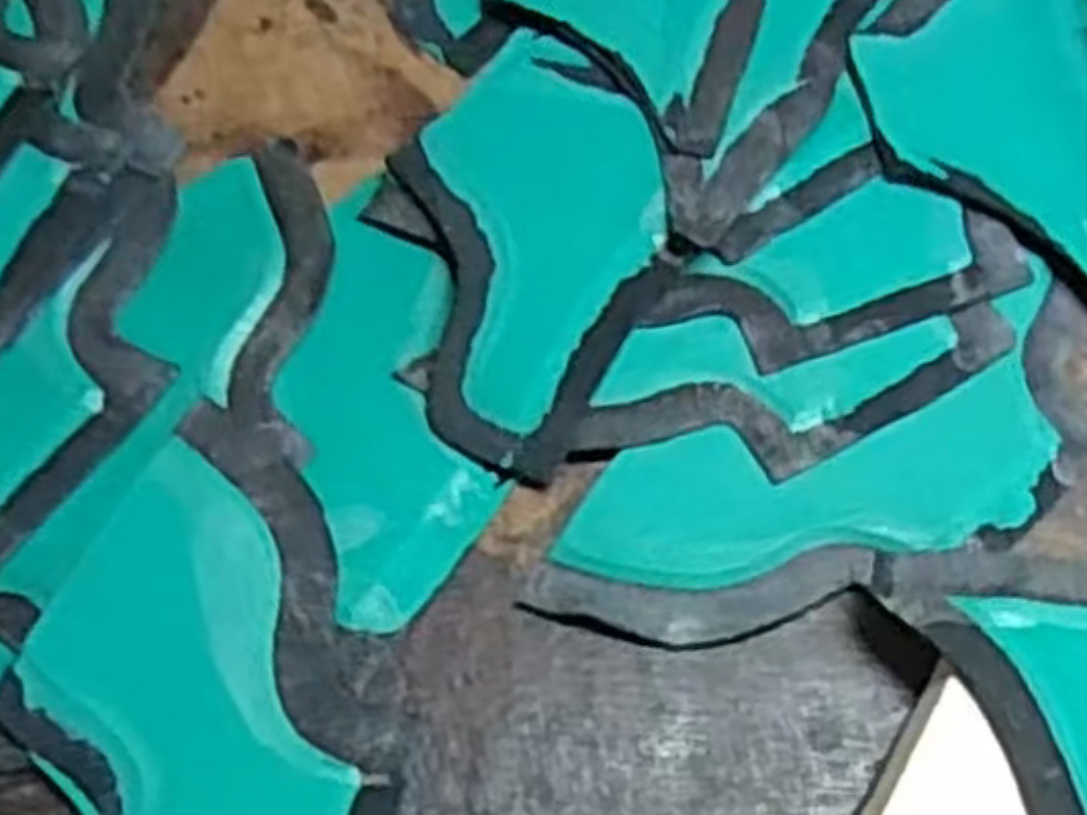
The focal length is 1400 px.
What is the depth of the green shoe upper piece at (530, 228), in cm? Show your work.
Opposite edges: (530, 33), (530, 475)
Actual size: about 11.6 cm
Size in the image = 475 - 33 = 442 px
Distance = focal length * actual size / size in the image = 1400 * 11.6 / 442 = 36.7 cm
